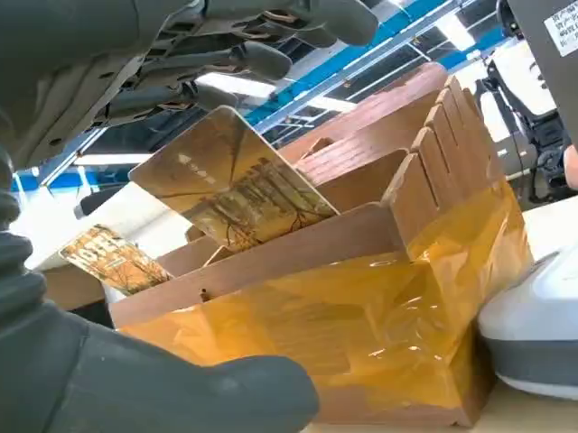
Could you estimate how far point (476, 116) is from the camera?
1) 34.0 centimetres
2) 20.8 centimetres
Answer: 2)
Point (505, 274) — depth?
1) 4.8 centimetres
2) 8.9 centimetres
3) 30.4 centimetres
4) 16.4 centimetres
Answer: 4)
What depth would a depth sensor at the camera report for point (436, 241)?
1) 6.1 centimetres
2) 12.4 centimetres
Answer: 2)
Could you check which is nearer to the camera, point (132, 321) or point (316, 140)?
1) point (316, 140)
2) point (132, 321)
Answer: 2)
